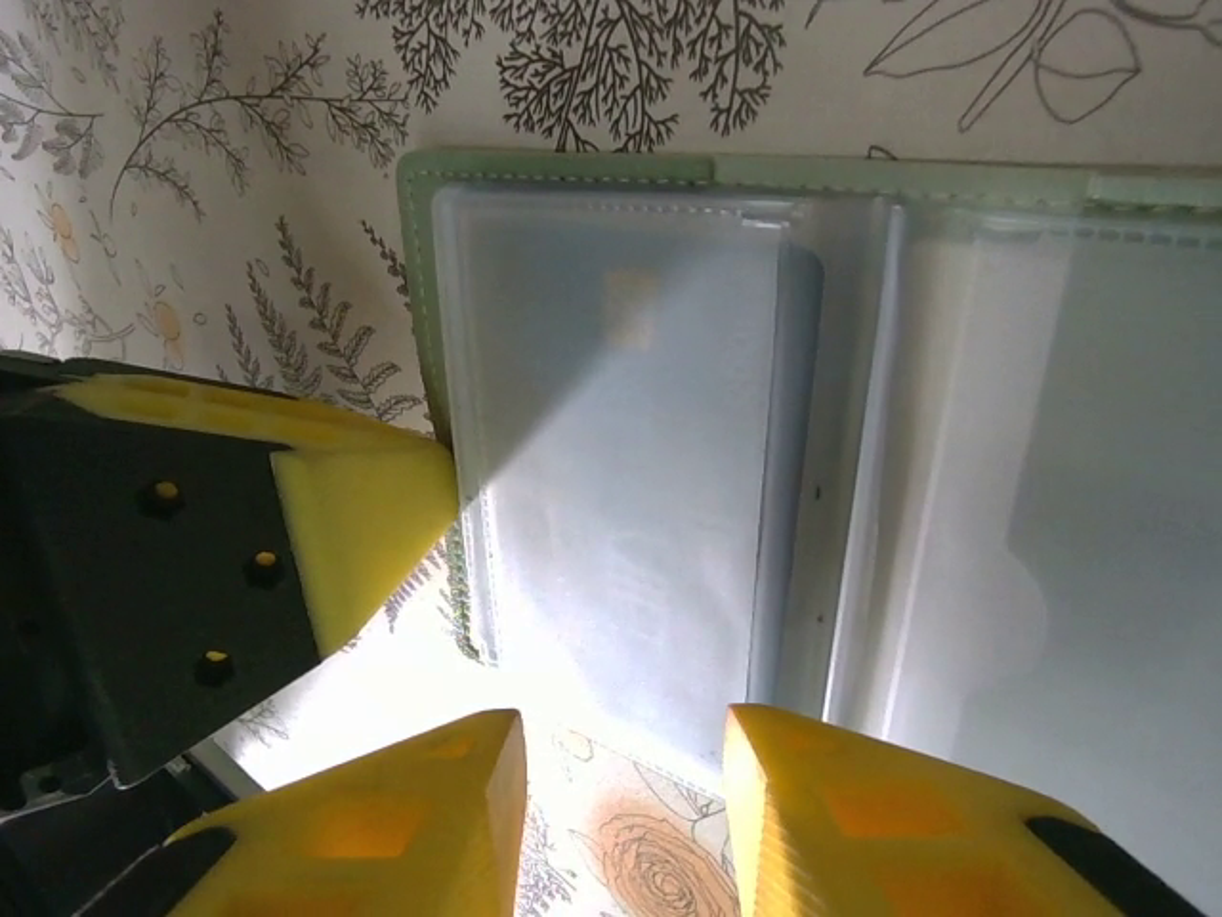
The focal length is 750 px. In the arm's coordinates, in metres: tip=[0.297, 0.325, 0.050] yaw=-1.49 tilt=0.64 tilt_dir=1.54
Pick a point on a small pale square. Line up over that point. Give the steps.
Small pale square: at (627, 306)
Going straight down, the gripper lands at: (725, 642)
Gap right in the image ≈ -0.016 m
Gap up in the image ≈ 0.048 m
Image right, in the arm's axes = (cos(yaw), sin(yaw)) = (cos(-1.49), sin(-1.49)) = (0.081, -0.997)
Image up, in the arm's axes = (-sin(yaw), cos(yaw)) = (0.997, 0.081)
Move = gap right × image right + gap up × image up = -0.016 × (0.081, -0.997) + 0.048 × (0.997, 0.081) = (0.047, 0.020) m
New position = tip + move = (0.297, 0.325) + (0.047, 0.020) = (0.344, 0.345) m
Length of the move = √(0.047² + 0.020²) = 0.051 m
Lined up already (within 0.02 m)? 0.051 ≥ 0.02, so no
